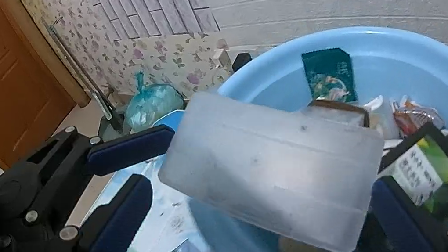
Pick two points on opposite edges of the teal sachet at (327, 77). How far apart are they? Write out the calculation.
Physical span ~ 5.2 cm
Edges: (306, 81), (353, 73)
Span in pixels = sqrt((353 - 306)**2 + (81 - 73)**2) = 48 px
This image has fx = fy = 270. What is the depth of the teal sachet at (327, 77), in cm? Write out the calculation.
Depth = focal length * physical span / span in pixels = 270 * 5.2 / 48 = 29.2 cm
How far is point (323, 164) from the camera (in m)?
0.119
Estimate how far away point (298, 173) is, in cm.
12.0
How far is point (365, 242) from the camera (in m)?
0.130
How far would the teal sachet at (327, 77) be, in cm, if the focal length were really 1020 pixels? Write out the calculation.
Depth = focal length * physical span / span in pixels = 1020 * 5.2 / 48 = 110.5 cm
